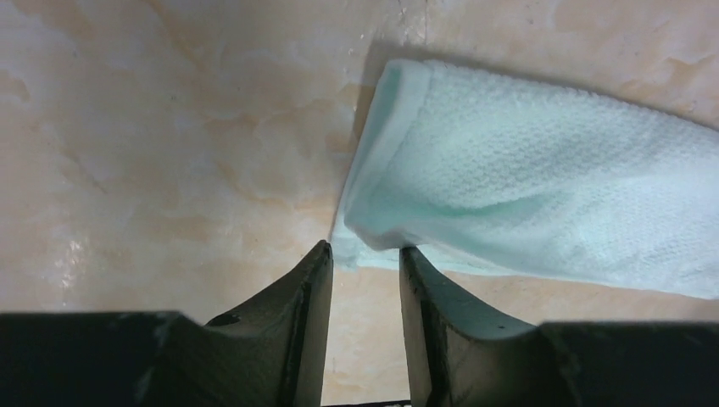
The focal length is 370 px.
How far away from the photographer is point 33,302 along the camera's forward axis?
0.161 m

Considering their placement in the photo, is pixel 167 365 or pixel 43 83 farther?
pixel 43 83

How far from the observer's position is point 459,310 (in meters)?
0.080

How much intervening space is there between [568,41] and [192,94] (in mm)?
146

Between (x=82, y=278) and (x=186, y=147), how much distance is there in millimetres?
83

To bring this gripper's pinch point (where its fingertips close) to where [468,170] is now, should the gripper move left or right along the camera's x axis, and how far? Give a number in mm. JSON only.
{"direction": "right", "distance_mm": 44}

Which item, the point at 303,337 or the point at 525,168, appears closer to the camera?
the point at 303,337

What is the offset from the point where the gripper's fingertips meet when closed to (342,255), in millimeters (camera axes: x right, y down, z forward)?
(-11, 7, 38)

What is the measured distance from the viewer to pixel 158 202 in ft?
0.481

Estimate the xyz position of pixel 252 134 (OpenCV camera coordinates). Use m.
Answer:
(-0.043, -0.026, 0.139)

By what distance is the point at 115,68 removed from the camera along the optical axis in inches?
4.51

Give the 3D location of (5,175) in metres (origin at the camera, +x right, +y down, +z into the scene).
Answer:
(-0.125, -0.010, 0.126)

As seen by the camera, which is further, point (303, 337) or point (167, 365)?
point (303, 337)

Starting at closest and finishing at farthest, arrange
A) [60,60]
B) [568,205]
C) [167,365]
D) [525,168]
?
[167,365], [60,60], [525,168], [568,205]

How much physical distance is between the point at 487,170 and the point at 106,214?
158mm

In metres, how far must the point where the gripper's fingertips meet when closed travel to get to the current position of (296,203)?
0.039

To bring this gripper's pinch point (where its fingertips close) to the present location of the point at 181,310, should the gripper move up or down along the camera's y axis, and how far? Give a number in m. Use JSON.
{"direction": "down", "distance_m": 0.036}

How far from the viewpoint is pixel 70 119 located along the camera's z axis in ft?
0.395

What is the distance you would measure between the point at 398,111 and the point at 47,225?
0.143 m

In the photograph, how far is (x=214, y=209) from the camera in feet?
0.509

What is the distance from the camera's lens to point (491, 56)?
0.469ft

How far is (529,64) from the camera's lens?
15.0 centimetres

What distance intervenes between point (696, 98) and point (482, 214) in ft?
0.411

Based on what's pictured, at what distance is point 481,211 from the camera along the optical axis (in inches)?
6.97

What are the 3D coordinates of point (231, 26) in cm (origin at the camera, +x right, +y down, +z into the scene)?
(-4.3, -5.6, 11.5)

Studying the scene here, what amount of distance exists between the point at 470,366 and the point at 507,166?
4.97 inches

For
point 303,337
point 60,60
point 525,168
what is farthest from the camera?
point 525,168
